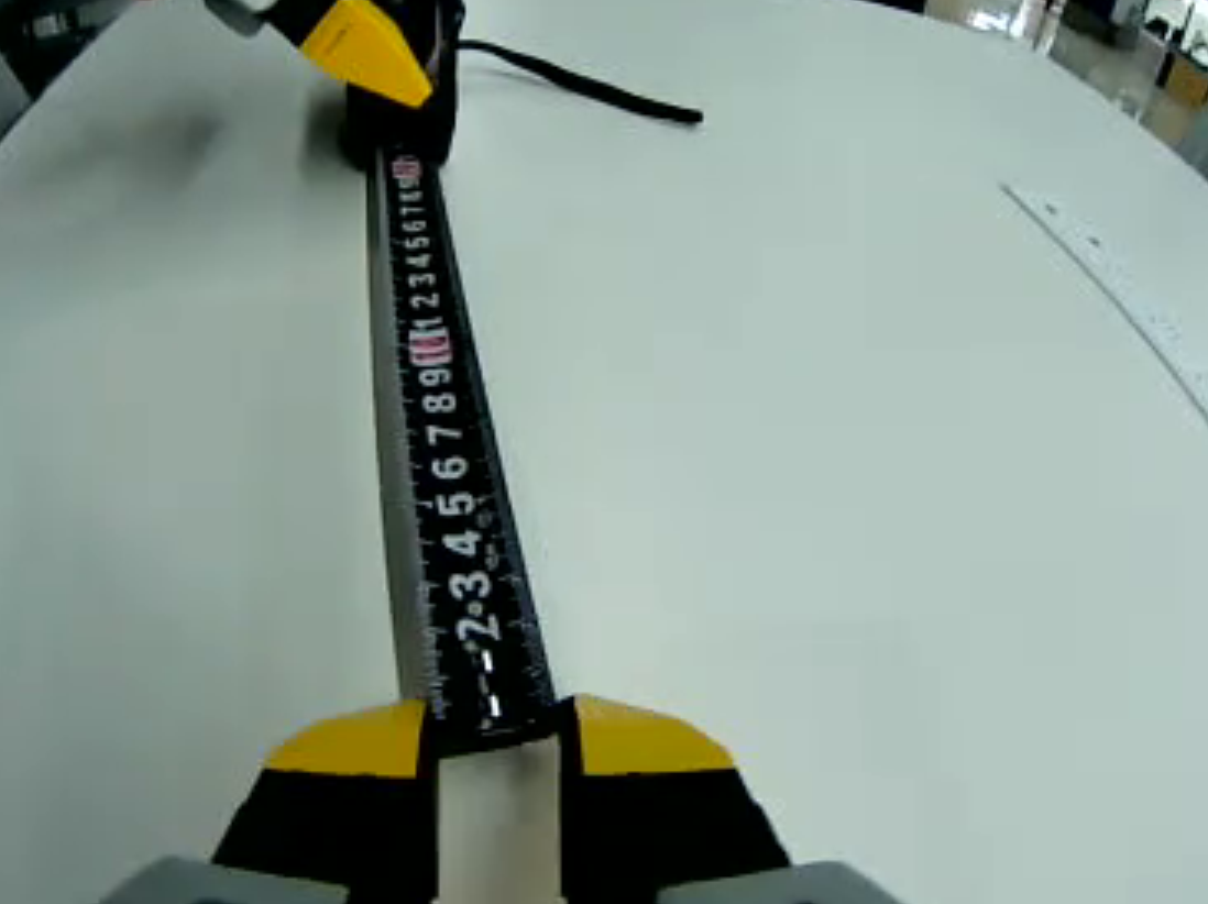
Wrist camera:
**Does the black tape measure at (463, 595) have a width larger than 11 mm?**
Yes

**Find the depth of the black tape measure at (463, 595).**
13.3 cm

